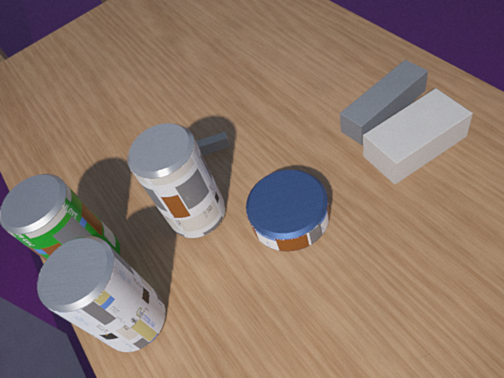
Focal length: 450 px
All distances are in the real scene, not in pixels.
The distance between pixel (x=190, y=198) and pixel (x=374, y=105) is 24 centimeters.
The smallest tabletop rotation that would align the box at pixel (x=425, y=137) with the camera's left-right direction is 32°.
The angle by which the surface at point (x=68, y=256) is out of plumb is 90°.
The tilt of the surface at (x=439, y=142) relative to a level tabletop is 90°.
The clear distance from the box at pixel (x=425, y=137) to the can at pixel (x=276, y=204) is 7 centimeters.
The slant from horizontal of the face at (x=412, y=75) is 1°.
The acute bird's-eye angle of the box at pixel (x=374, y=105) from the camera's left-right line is 40°.
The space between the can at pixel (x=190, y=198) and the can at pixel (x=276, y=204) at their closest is 3 centimeters.
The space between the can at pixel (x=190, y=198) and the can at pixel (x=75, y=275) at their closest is 7 centimeters.
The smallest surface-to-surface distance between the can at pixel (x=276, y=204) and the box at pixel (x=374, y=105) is 8 centimeters.
